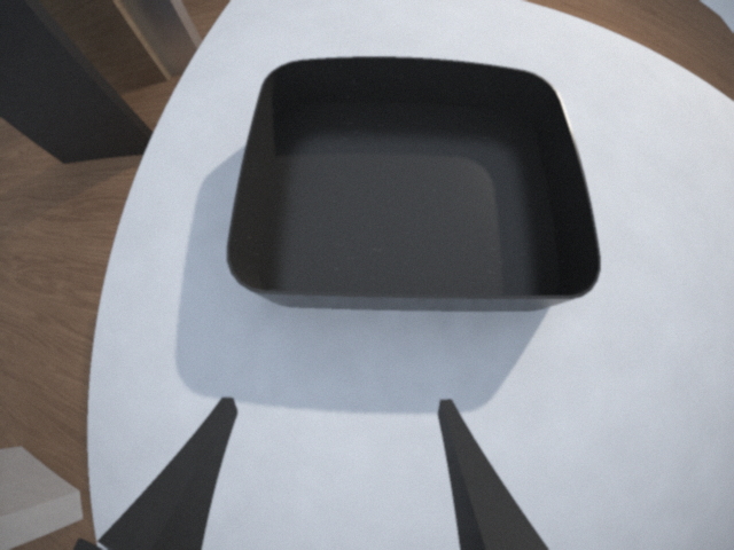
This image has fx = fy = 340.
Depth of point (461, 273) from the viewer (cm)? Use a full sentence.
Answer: Point (461, 273) lies at roughly 25.6 cm from the camera.
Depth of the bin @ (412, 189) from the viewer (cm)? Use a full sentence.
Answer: The bin @ (412, 189) lies at roughly 27.4 cm from the camera.
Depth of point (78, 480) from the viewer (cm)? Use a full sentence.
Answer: Point (78, 480) lies at roughly 87.7 cm from the camera.
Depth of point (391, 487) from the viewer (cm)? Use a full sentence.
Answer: Point (391, 487) lies at roughly 22.3 cm from the camera.
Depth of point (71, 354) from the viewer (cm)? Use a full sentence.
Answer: Point (71, 354) lies at roughly 100.7 cm from the camera.
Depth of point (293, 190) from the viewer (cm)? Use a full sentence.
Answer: Point (293, 190) lies at roughly 27.8 cm from the camera.
